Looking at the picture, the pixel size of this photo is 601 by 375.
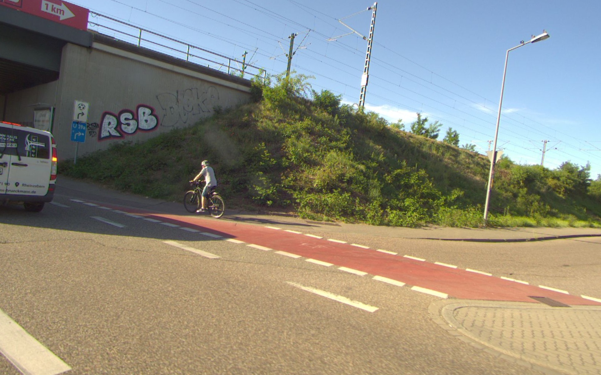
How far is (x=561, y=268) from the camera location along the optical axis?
10072 millimetres

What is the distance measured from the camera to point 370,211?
47.5 ft

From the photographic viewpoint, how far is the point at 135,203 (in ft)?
40.1

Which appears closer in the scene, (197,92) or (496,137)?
(496,137)

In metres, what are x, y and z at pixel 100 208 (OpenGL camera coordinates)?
(-5.46, -0.56, -10.25)

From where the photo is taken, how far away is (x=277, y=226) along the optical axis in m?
11.1

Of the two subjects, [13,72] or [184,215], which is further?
[13,72]

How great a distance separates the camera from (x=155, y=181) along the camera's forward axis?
15113 mm

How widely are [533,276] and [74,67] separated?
795 inches

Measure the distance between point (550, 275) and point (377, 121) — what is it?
61.3ft

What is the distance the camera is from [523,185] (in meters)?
35.7

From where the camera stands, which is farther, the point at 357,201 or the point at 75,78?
the point at 75,78

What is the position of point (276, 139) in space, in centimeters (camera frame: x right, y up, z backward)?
(-117, 230, -1861)

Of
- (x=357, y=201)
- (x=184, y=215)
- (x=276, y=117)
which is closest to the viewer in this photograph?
(x=184, y=215)

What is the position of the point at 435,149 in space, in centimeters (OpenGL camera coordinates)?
(1156, 316, -3189)

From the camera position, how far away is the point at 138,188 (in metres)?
14.4

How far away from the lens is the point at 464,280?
7181 millimetres

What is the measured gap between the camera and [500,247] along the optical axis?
41.3 ft

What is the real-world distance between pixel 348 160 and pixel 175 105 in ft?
33.8

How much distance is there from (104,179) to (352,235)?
10.7m

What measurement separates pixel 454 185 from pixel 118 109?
21.9 metres

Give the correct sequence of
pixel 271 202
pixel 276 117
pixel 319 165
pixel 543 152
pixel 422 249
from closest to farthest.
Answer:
pixel 422 249 < pixel 271 202 < pixel 319 165 < pixel 276 117 < pixel 543 152

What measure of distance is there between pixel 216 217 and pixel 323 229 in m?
3.31
